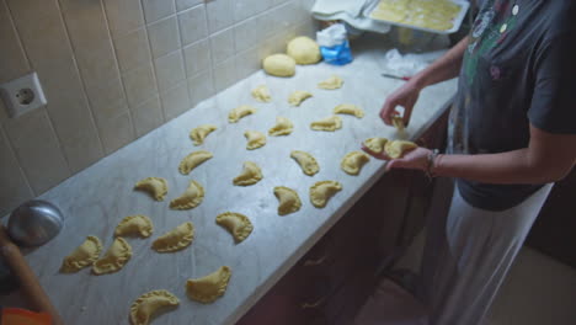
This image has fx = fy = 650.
Prompt: Which has the larger depth value, the uncooked empanada at (209, 286) or the ball of dough at (304, 51)?
[1] the uncooked empanada
[2] the ball of dough
Response: [2]

Prompt: Which has the larger depth value, point (328, 160) or point (37, 90)?
[1] point (328, 160)
[2] point (37, 90)
Response: [1]

Prompt: Tell me how far into the scene point (272, 5) sits, measured from the camera.
[1] 0.94 m
[2] 0.43 m
[3] 4.34 m
[4] 2.01 m
Response: [4]

Prompt: Could you estimate how far point (248, 108) is from the camera?
[1] 1.88 m
[2] 3.35 m
Response: [1]

Prompt: distance from the ball of dough at (304, 51) to the uncooked empanada at (209, 286)?
[1] 2.00 m
[2] 1.43 m
[3] 2.81 m
[4] 1.02 m
Response: [4]

